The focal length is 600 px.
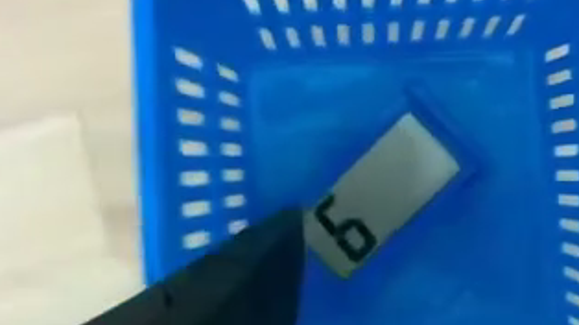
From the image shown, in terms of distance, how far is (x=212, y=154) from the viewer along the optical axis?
0.15 metres

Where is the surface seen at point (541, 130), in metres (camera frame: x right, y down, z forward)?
(0.075, -0.009, 0.168)

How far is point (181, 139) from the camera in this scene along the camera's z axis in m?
0.14

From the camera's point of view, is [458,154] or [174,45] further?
[458,154]

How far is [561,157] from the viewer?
159 millimetres

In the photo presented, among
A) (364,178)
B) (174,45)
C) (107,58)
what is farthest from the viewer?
(107,58)

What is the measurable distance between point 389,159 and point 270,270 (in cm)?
7.4

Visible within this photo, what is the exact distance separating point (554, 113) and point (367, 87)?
2.15 inches

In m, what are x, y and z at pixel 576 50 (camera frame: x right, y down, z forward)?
(0.075, -0.029, 0.145)

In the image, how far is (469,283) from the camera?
17.1 centimetres

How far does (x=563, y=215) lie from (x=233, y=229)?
0.09 meters

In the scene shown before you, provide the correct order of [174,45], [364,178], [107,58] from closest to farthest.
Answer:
[174,45], [364,178], [107,58]

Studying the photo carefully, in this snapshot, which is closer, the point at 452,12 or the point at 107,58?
the point at 452,12

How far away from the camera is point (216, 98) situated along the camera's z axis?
15.7 cm

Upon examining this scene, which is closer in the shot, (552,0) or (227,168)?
(552,0)

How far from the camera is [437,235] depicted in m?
0.17

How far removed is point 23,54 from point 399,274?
12.7 cm

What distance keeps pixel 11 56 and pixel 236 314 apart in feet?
0.47

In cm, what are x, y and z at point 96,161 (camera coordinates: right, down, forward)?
(-5.5, -0.1, 18.7)

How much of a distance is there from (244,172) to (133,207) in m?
0.04

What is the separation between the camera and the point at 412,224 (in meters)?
0.17

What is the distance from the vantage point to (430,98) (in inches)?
6.78

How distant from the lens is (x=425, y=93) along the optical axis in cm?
17.2
